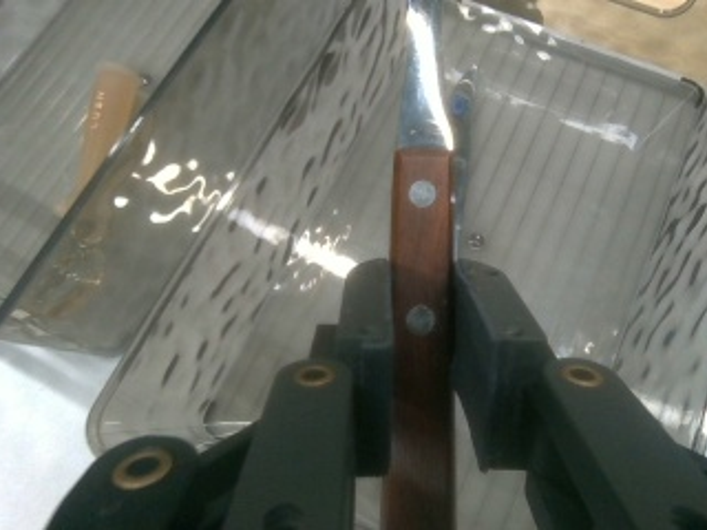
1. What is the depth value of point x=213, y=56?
18.4 cm.
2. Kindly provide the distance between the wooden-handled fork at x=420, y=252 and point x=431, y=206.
It comes to 0.8 cm.
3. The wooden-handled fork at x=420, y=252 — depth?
Approximately 8.5 cm.
